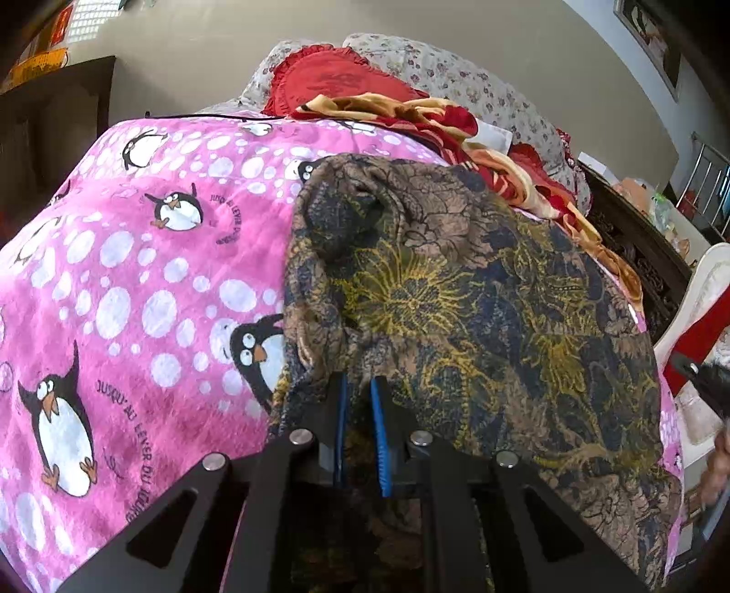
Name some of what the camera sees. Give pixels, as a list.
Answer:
- floral pillow (456,73)

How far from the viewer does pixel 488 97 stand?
623 mm

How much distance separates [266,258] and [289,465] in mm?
112

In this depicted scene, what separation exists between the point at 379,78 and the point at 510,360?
725 millimetres

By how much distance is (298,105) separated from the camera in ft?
1.681

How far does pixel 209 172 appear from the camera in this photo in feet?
0.546

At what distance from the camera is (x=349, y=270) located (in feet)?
0.494

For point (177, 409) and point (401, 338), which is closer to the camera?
point (177, 409)

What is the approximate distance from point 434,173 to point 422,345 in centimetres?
15.7

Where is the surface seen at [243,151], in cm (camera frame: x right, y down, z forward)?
(-8.6, -12.7, 18.3)

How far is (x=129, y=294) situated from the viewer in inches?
3.87

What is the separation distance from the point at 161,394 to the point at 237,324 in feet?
0.154

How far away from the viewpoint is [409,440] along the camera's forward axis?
0.076 metres

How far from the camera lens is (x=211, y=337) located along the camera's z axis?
109mm

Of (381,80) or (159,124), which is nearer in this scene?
(159,124)

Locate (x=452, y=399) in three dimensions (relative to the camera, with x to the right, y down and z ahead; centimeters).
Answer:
(4.7, 4.1, 12.2)

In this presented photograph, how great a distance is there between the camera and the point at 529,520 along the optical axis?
1.61 inches
